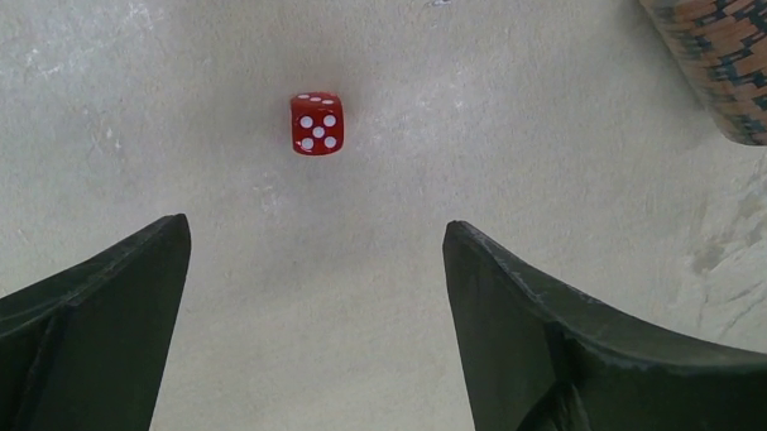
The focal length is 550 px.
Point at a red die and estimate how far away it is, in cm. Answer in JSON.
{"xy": [315, 105], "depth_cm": 18.2}
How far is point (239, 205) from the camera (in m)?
0.21
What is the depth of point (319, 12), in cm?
18.5
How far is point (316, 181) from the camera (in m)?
0.21
